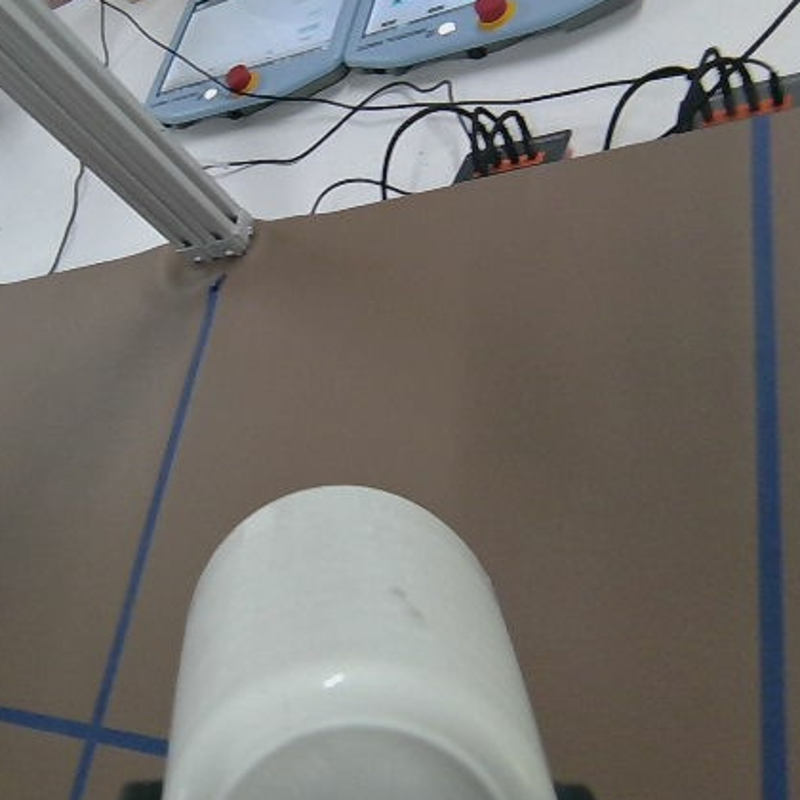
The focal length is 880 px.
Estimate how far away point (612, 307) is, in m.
0.52
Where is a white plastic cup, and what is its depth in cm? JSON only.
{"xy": [349, 675], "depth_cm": 12.6}
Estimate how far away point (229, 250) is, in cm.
72.3
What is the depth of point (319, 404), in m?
0.61
